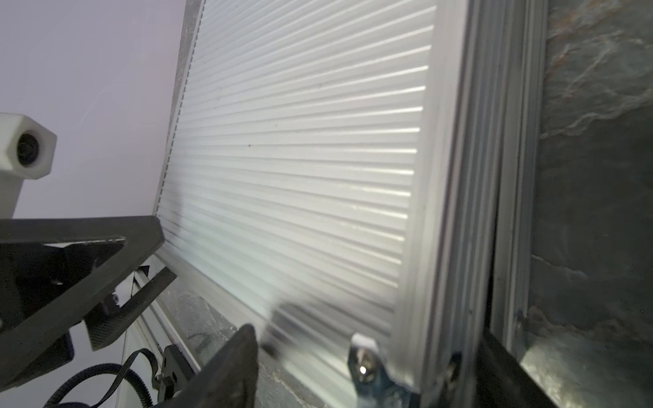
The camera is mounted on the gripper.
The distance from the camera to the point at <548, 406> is 62 millimetres.
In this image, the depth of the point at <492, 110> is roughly 75 millimetres.
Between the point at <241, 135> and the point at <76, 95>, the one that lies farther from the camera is the point at <76, 95>.
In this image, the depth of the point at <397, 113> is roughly 78 millimetres.
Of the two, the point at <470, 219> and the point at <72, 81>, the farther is the point at <72, 81>.
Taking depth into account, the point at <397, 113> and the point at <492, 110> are 26 millimetres apart.
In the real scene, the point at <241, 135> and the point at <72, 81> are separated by 473 millimetres, point to point.
